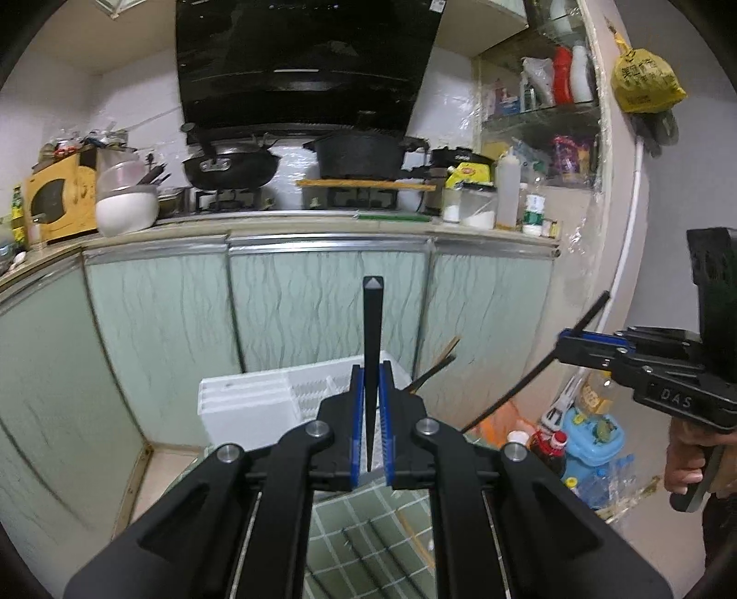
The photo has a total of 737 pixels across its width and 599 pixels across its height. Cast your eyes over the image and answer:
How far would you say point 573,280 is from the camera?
66.0cm

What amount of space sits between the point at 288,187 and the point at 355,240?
62.4 cm

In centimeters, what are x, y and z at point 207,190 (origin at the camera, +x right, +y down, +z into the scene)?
(-47.5, -34.1, 69.2)

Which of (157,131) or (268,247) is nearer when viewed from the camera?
(268,247)

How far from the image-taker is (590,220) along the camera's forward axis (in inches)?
22.05

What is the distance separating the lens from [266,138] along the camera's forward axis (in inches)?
27.47

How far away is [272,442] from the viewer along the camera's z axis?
27.7 centimetres

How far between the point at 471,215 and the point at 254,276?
556mm

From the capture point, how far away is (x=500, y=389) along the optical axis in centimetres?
86.5

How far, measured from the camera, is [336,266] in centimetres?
60.7

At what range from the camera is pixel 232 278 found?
0.57 meters

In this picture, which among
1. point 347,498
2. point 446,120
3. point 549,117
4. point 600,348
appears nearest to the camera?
point 600,348

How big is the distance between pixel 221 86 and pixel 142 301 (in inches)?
30.74

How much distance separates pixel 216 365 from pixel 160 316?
190 millimetres

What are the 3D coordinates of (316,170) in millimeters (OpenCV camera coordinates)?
(-205, -536, 1028)

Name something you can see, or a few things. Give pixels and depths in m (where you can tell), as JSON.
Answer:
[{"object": "tabletop", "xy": [368, 516], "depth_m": 0.307}, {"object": "black chopstick", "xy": [372, 332]}]

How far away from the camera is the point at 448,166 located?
87.5 cm

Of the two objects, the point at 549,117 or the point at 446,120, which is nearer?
the point at 549,117
